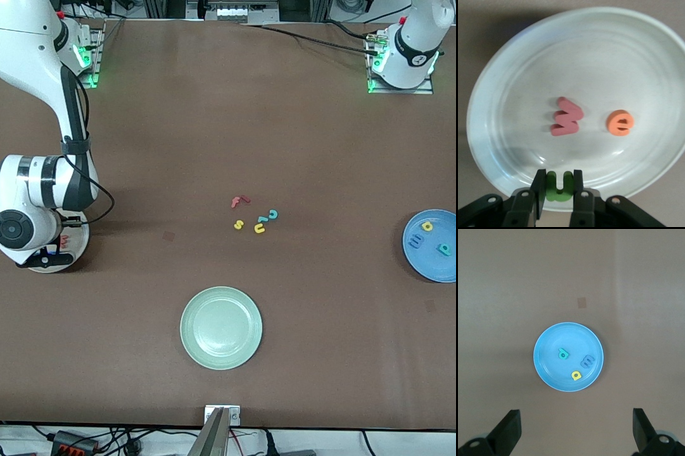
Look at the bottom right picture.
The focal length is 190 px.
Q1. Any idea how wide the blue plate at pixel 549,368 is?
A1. Best guess: 19.8 centimeters.

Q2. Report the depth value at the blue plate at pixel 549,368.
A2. About 55.3 centimeters from the camera.

